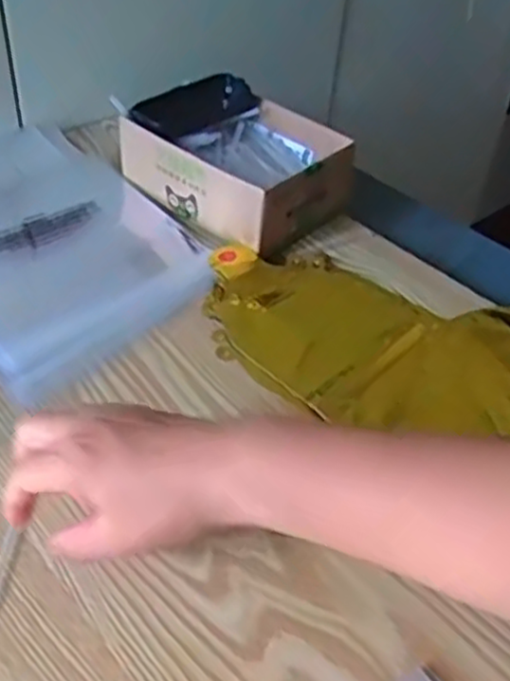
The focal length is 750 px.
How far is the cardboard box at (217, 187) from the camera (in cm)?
67.9
